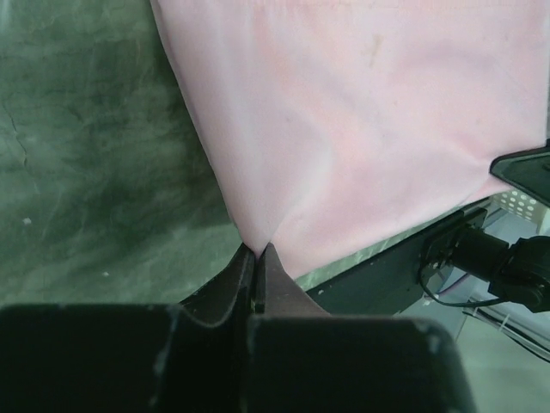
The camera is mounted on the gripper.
point (266, 70)-to-point (486, 140) depth gap: 9 cm
farther object (point (326, 162) | point (265, 116)): point (326, 162)
distant one of point (294, 70), point (349, 400): point (294, 70)
point (326, 162) → point (349, 400) length: 17 cm
camera-to-point (191, 282) distance: 20 cm
point (266, 70) to point (191, 282) straight line: 13 cm
